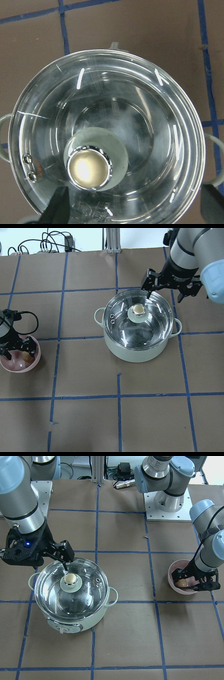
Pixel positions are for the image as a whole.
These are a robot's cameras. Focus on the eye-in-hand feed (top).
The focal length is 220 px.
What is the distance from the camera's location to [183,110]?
248mm

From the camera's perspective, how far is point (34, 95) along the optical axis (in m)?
0.279

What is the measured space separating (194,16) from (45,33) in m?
0.266

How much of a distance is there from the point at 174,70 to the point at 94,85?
147 mm

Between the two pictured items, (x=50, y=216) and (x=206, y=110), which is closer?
(x=50, y=216)

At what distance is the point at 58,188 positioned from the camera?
0.141 meters

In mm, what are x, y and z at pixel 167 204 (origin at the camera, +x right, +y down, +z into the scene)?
(68, 113, 262)

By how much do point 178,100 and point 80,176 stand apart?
0.137 meters

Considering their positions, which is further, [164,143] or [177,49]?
[177,49]

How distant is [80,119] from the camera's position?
0.353m

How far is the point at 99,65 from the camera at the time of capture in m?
0.270

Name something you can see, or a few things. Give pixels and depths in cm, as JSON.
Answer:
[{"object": "knob", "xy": [89, 169], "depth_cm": 20.2}]

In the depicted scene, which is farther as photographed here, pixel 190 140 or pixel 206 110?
pixel 206 110

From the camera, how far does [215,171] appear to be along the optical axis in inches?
14.55

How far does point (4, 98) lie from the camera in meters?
0.425

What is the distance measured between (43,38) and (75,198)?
0.285 m

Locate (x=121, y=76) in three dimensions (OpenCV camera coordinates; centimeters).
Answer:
(1.2, -4.7, 28.4)

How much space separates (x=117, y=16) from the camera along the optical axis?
376mm
